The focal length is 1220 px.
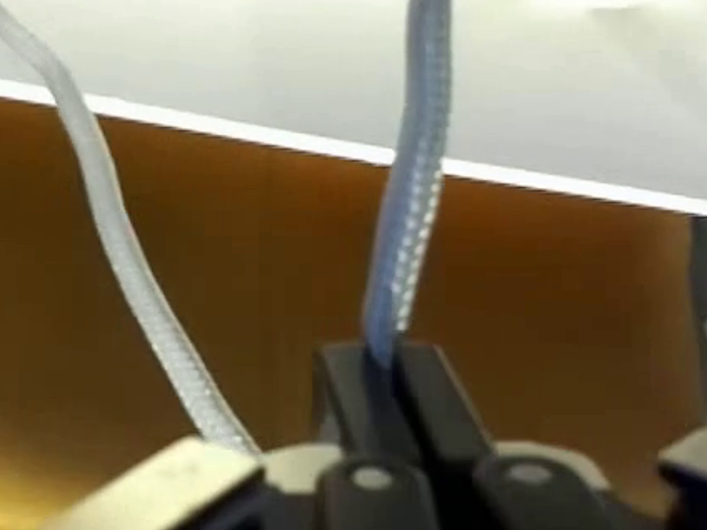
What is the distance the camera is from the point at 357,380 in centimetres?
15.6

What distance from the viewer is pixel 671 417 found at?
0.546 m

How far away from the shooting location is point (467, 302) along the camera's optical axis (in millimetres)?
559

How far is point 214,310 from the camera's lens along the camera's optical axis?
0.518 m

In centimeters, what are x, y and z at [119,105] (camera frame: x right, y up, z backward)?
(-8.7, 5.9, -44.9)

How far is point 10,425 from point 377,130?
0.179 meters

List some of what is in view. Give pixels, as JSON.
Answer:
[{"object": "rope", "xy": [427, 22]}]

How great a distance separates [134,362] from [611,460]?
7.90 inches

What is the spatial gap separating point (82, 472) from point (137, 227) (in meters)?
0.129

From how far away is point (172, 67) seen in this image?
47.5 cm

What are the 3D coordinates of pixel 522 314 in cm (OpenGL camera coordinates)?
(7.4, -2.2, -56.2)

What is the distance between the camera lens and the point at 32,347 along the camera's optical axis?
473 millimetres

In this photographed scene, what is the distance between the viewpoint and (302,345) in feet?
1.707

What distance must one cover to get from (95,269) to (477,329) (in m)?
0.170

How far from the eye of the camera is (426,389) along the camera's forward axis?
15.2 centimetres
